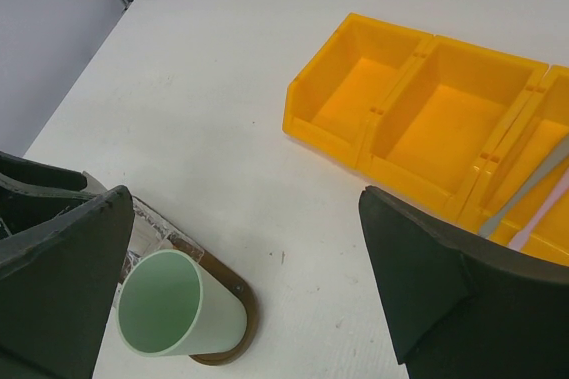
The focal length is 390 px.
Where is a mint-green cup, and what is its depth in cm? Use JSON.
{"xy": [176, 311], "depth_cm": 40.4}
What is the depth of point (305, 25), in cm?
66.6
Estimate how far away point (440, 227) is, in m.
0.101
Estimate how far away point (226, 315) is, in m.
0.367
